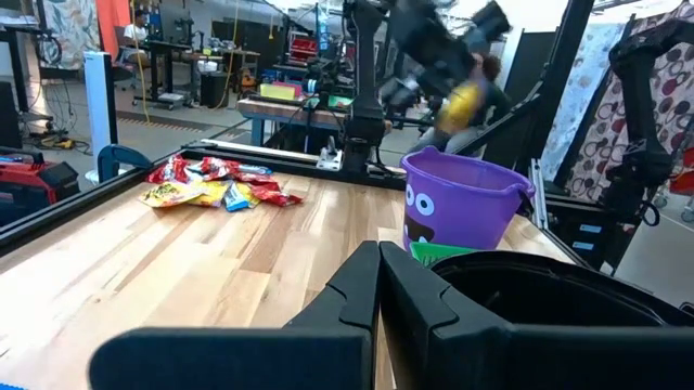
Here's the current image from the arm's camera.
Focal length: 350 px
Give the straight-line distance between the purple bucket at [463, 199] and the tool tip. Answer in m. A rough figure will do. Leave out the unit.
0.30

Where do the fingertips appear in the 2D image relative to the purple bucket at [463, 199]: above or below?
below

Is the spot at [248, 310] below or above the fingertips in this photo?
below

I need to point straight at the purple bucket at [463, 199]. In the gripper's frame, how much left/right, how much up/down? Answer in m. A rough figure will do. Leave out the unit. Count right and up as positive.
[0.11, -0.08]

